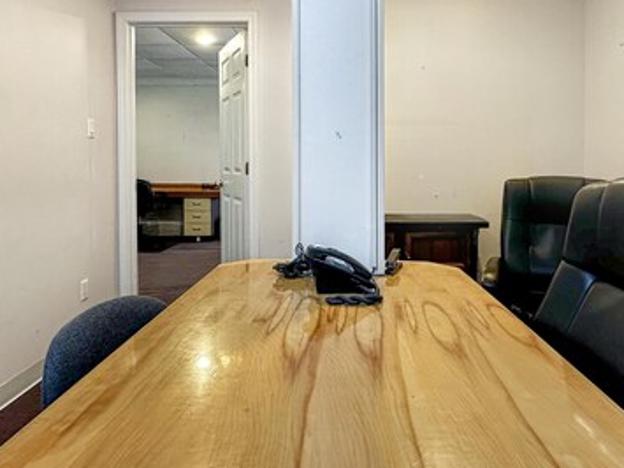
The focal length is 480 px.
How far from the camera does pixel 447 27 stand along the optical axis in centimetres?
313

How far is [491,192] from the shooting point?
3.30 meters

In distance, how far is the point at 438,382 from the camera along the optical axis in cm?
79

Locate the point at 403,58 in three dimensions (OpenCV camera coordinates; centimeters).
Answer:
(65, -123, 316)

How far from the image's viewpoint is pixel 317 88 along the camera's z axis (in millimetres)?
1509

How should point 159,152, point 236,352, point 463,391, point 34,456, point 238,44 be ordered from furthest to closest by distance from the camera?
point 159,152 > point 238,44 > point 236,352 > point 463,391 > point 34,456

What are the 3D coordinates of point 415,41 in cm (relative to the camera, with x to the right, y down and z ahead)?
(73, -136, 315)

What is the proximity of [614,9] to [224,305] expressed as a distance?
306 cm

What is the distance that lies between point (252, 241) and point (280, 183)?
0.44m

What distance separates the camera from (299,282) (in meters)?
1.41

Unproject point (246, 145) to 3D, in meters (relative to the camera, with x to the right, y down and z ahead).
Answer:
(-0.45, -0.65, 3.35)

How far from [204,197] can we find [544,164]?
4379 millimetres

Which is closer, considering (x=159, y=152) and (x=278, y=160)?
(x=278, y=160)

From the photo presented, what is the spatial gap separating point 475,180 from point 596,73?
1.08 meters

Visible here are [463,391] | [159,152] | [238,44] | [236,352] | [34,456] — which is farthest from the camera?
[159,152]

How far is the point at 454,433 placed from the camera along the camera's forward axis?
2.13 feet

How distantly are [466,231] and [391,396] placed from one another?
2.32 meters

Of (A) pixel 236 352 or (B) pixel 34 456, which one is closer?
(B) pixel 34 456

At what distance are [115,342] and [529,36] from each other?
3251 mm

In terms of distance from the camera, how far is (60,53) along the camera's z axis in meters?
2.67

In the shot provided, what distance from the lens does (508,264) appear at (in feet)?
8.21

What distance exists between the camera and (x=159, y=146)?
22.5 ft

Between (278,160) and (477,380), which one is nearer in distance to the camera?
(477,380)
